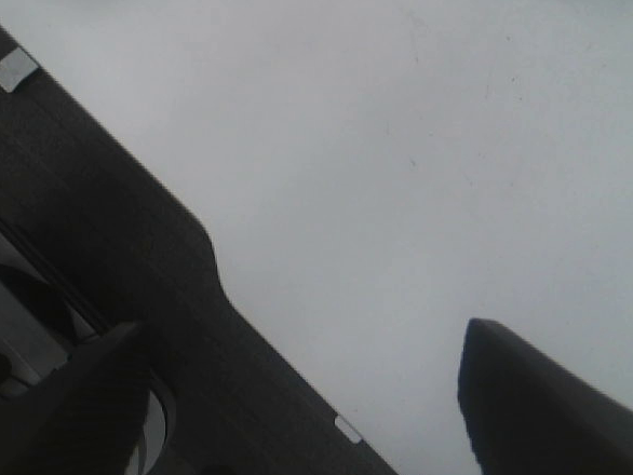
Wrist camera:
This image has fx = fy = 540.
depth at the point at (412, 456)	347 millimeters
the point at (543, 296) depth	378 millimeters
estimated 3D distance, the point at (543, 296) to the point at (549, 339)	29 millimeters
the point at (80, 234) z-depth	1107 millimeters
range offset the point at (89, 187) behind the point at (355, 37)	721 millimeters
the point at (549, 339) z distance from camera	373 millimeters
